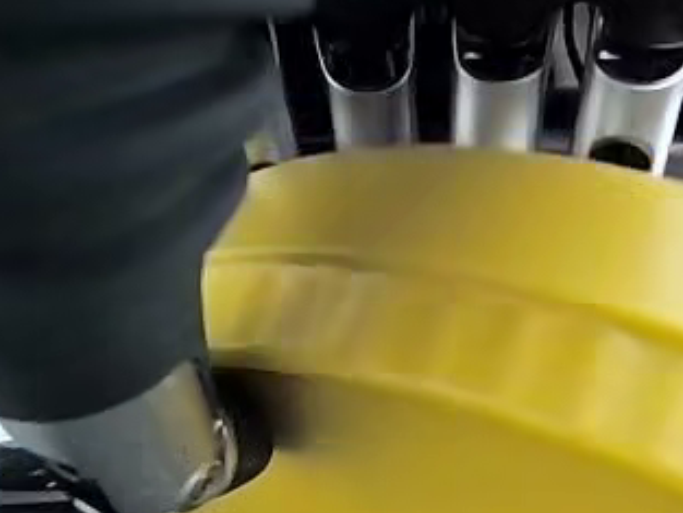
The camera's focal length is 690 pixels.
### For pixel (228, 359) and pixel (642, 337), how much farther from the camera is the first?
2 cm

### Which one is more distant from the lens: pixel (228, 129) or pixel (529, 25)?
pixel (529, 25)

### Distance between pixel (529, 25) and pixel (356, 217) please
4 cm

